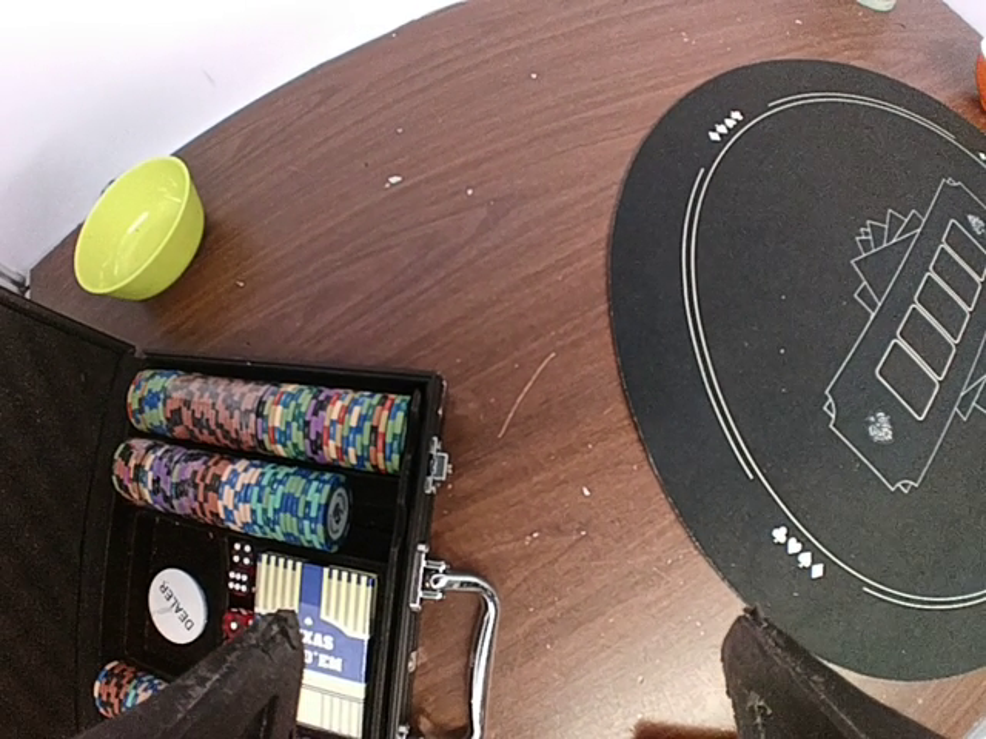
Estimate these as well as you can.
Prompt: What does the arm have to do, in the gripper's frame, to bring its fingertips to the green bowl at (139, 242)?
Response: Left by 29.2 cm, up by 5.1 cm, forward by 27.2 cm

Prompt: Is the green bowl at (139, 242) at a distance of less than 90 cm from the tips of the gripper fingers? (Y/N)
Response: Y

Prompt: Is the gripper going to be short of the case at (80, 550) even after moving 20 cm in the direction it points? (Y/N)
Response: N

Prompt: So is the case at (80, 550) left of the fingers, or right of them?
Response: Left

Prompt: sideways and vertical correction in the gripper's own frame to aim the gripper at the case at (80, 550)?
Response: Left by 26.7 cm, down by 10.5 cm

